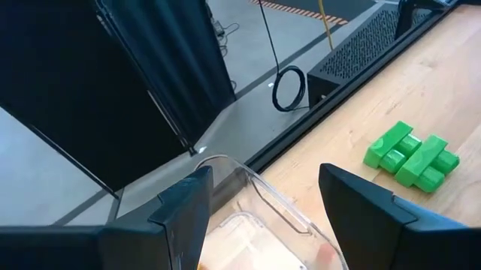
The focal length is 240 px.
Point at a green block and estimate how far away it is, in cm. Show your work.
Position in the image: (401, 130)
Edge pixels: (366, 164), (404, 123)
Size in pixels = sqrt((404 - 366)^2 + (164 - 123)^2) = 56 px
Physical size: about 7.1 cm
Distance = focal length * physical size / size in pixels = 240 * 7.1 / 56 = 30.4 cm
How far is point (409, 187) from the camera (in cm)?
29.0
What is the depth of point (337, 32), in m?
2.13
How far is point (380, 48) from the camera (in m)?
0.91
